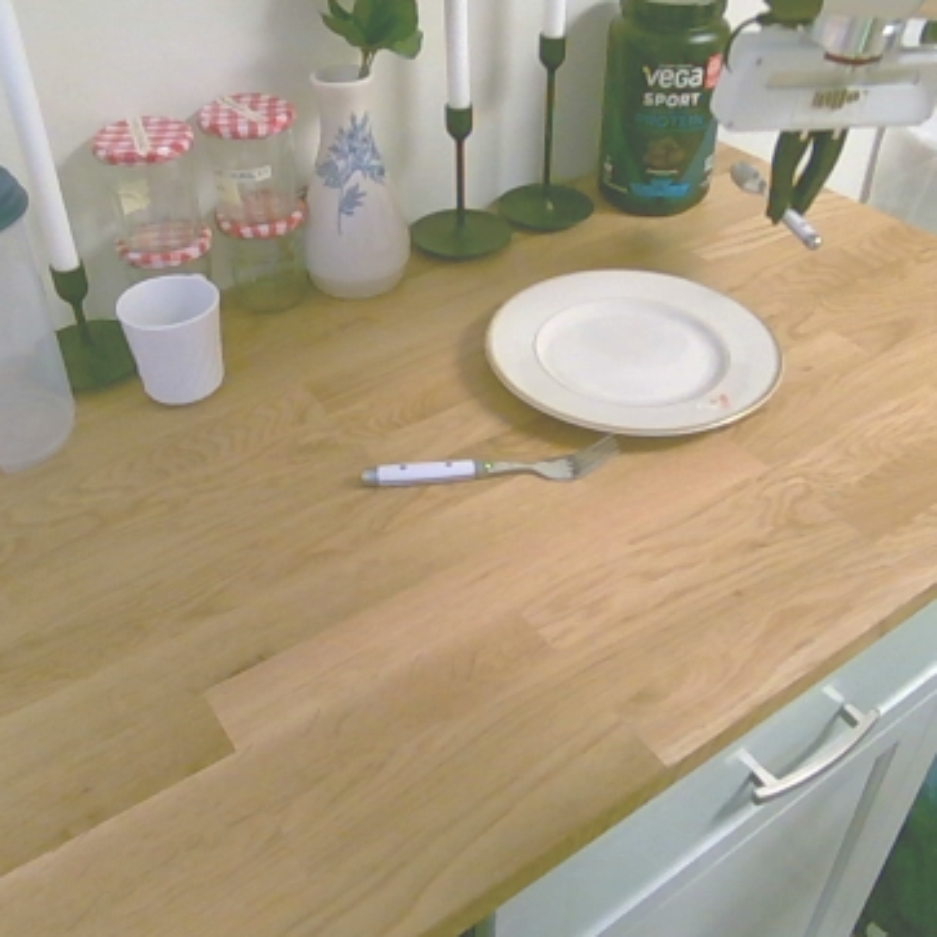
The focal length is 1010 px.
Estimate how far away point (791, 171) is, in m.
0.887
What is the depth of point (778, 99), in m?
0.827
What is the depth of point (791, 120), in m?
0.842
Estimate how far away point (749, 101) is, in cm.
82.4
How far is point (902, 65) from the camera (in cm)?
83.1
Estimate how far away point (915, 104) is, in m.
0.856
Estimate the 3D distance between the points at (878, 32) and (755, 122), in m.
0.111
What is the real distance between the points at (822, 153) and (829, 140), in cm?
1.3
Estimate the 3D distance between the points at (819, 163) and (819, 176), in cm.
1.4
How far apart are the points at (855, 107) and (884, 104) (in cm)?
2.6
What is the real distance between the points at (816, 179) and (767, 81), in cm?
12.3
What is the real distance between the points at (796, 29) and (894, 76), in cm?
10.2
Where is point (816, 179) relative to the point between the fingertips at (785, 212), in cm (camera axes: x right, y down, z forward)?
1.6, -2.4, -3.3
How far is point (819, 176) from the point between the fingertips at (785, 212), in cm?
4.7
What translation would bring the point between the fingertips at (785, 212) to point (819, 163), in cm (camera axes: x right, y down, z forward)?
1.4, -3.5, -4.4
